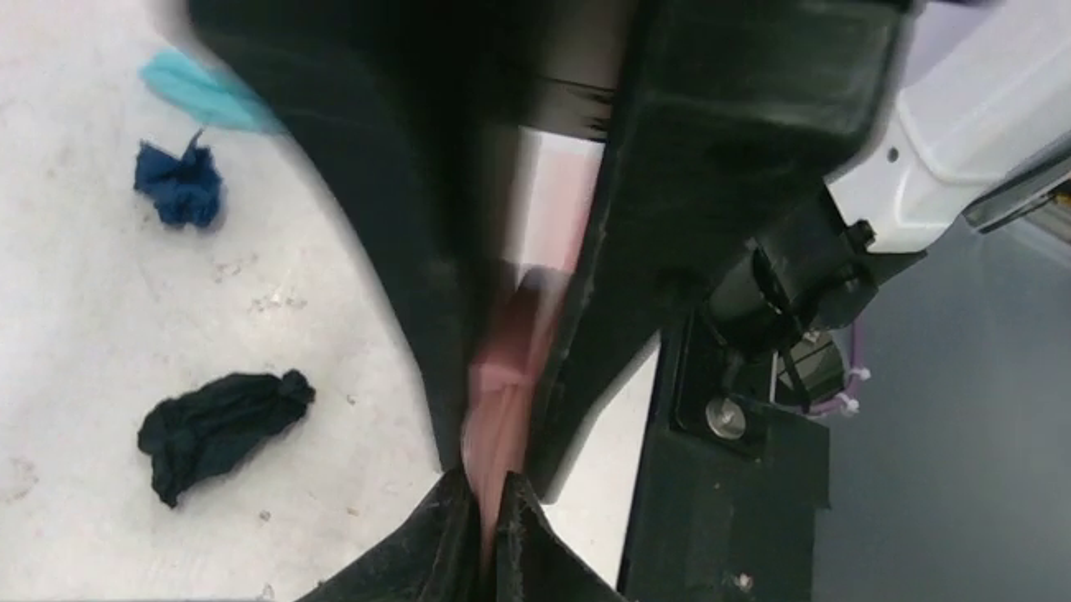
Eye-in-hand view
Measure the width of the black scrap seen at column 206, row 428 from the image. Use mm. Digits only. 39
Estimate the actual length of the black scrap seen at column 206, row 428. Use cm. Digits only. 8.3
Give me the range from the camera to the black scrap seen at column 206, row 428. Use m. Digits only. 0.348
